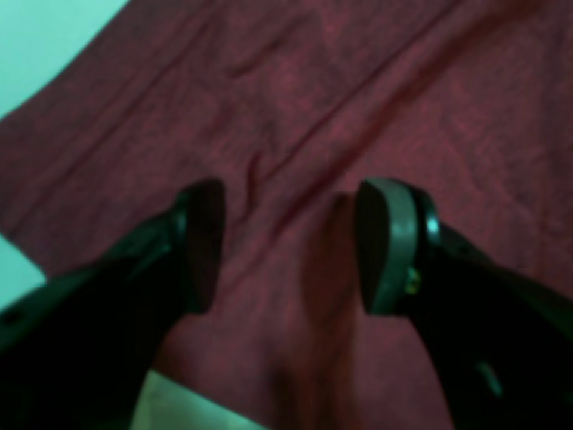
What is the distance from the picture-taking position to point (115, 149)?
0.428 ft

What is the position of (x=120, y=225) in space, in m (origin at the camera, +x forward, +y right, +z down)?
(0.132, -0.066, 0.004)

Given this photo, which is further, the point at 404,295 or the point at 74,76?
the point at 74,76

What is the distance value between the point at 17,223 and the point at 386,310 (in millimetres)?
140

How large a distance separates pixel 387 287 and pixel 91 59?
0.129m

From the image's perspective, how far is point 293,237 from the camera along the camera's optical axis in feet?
0.457

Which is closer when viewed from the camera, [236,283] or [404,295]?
[404,295]

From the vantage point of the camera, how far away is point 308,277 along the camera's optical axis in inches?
5.52

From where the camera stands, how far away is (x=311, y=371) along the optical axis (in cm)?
14.3

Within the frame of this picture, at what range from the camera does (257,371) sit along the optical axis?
0.143m

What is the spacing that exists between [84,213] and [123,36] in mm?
69

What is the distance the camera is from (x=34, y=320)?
0.054 metres

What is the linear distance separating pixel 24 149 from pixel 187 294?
90mm

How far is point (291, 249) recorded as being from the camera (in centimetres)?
14.0

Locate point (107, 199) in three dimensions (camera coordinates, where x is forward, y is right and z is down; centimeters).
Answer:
(13.1, -7.1, -0.6)

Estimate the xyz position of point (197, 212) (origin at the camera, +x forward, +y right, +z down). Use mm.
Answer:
(92, -25, -1)

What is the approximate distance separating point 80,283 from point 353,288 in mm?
105

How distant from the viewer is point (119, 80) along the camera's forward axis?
124 mm

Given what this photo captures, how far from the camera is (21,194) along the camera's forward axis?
0.126 m

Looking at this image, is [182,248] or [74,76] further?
[74,76]
